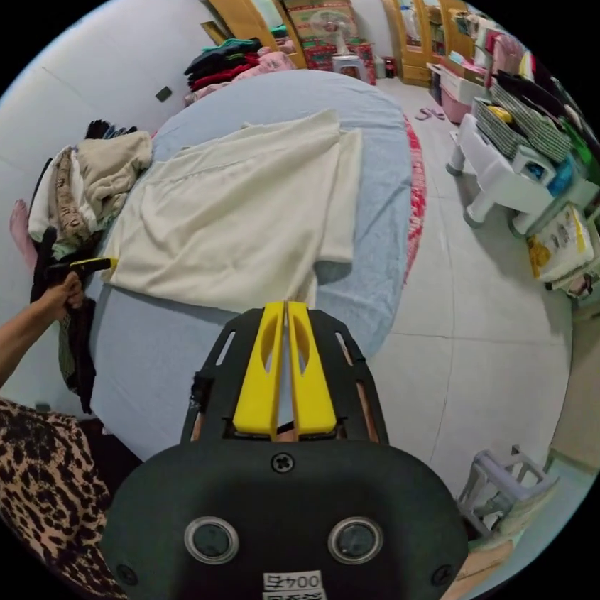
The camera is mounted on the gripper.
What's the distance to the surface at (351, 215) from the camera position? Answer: 21.5 cm
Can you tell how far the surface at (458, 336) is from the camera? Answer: 17.5 cm
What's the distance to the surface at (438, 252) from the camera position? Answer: 20.1 cm
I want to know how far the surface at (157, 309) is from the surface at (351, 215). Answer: 32.4 cm
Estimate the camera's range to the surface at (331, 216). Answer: 22.0 cm
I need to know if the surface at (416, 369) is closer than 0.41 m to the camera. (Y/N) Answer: Y
